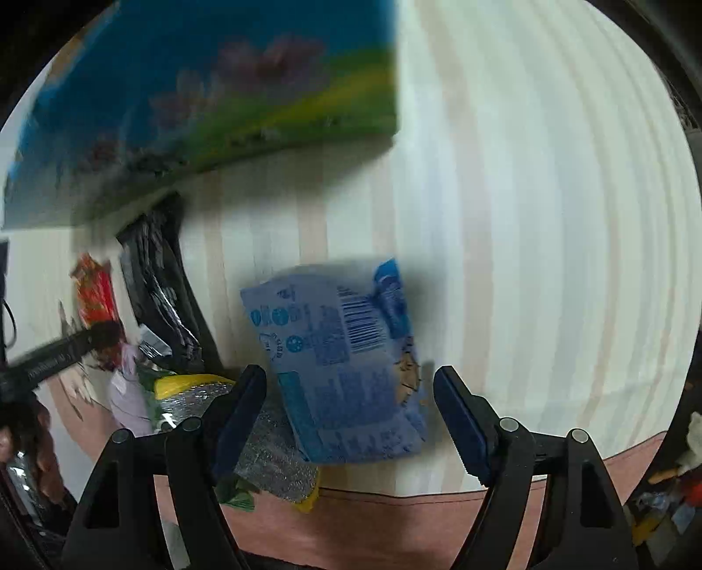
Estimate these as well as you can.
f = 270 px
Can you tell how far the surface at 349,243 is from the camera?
Approx. 132 mm
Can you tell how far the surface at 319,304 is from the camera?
Approx. 117 mm
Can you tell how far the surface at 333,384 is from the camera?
Approx. 118 mm
